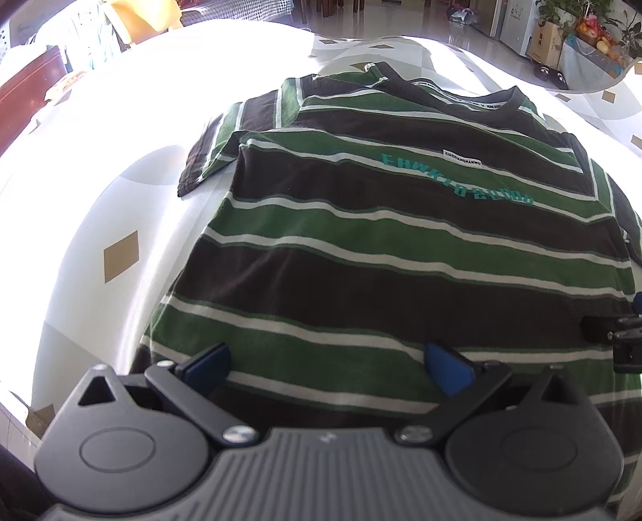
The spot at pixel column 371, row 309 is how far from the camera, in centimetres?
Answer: 16.1 cm.
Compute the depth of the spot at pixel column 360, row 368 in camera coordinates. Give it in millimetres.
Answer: 145 mm.
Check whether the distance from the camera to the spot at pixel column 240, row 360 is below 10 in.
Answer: Yep.
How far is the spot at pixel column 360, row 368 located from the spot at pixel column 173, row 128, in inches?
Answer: 16.0 in.
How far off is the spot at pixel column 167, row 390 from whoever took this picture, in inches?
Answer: 3.0 in.
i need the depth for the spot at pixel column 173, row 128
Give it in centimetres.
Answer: 35.1 cm.
